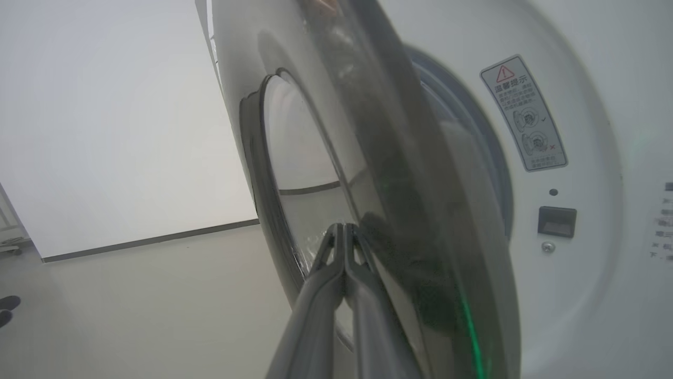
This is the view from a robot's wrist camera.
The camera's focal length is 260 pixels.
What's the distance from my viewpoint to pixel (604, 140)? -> 15.1 centimetres
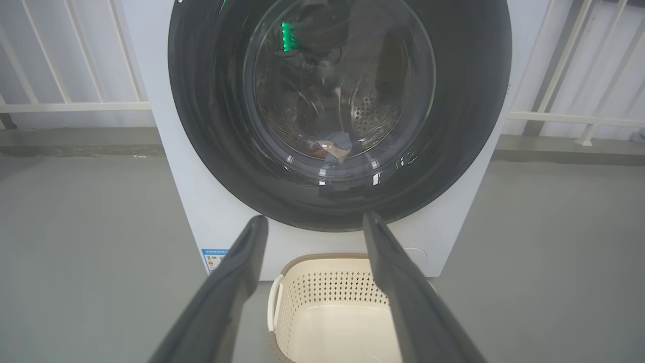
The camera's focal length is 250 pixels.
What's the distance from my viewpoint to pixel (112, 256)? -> 69.4 centimetres
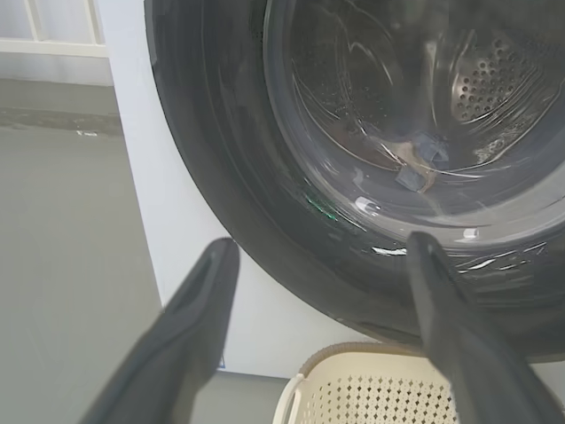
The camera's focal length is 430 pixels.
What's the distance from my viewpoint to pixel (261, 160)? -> 42.4 centimetres
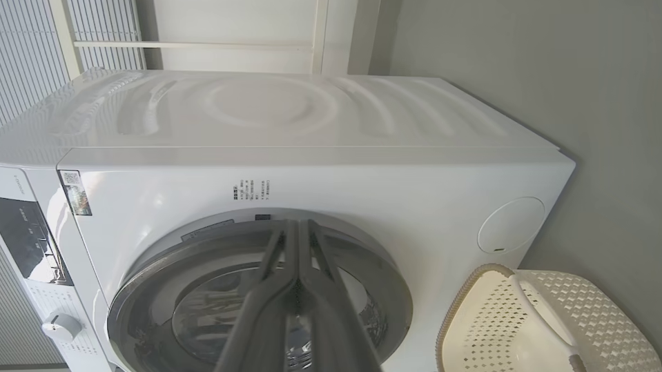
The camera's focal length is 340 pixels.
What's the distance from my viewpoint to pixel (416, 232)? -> 52.4 centimetres
